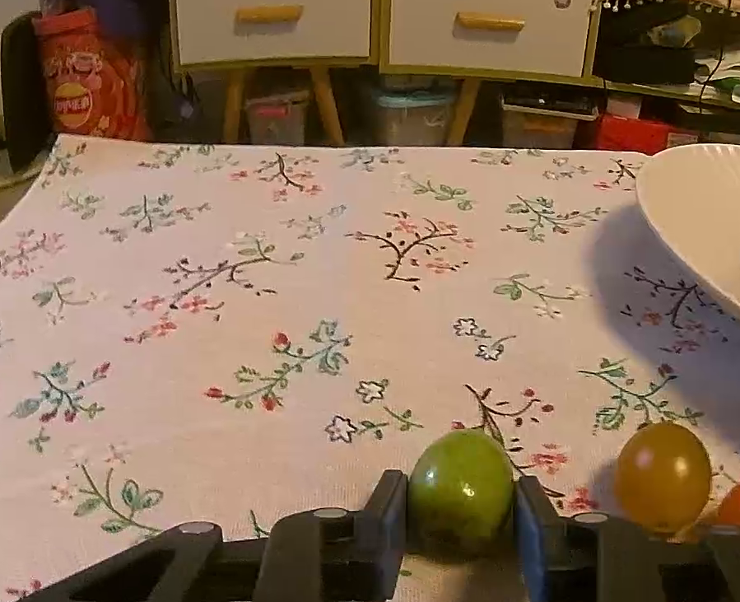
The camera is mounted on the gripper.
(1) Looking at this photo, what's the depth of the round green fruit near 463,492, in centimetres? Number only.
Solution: 13.7
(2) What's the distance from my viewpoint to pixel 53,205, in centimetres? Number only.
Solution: 31.8
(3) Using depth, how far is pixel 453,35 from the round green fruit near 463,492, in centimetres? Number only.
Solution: 103.1
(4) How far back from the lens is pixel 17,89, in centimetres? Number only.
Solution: 106.5
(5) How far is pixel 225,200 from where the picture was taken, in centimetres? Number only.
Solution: 30.9
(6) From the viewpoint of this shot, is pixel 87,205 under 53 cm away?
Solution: yes
